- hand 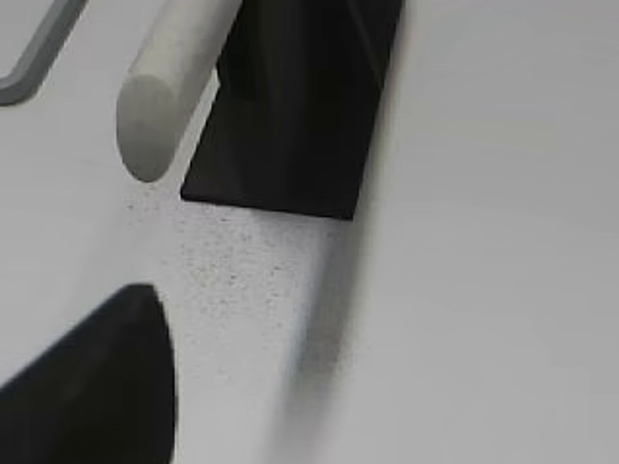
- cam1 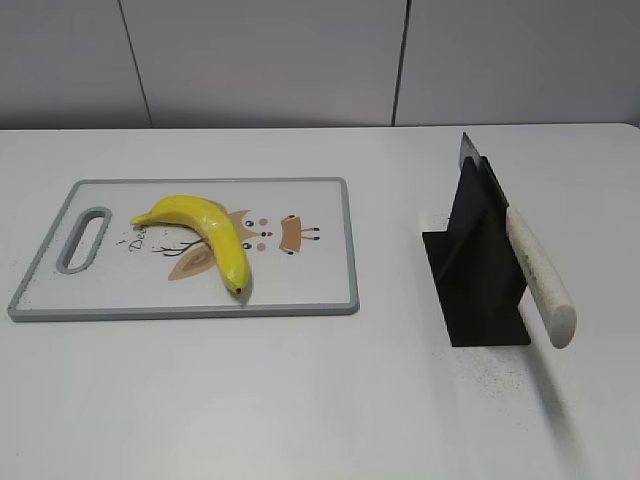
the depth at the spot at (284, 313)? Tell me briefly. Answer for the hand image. The depth of the spot at (284, 313) is 0.40 m.
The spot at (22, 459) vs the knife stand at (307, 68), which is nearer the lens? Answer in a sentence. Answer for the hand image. Looking at the spot at (22, 459) and the knife stand at (307, 68), the camera sits closer to the spot at (22, 459).
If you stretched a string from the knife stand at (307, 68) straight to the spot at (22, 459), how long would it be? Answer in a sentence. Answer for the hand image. Between the knife stand at (307, 68) and the spot at (22, 459), the distance is 0.34 m.
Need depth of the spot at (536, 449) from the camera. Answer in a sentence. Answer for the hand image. From where the picture was taken, the spot at (536, 449) is about 0.35 m away.
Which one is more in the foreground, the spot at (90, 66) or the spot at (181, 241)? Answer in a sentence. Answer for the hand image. In the comparison between the spot at (90, 66) and the spot at (181, 241), the closer to the camera is the spot at (181, 241).
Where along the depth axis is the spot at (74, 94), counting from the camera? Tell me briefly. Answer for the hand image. The depth of the spot at (74, 94) is 0.47 m.
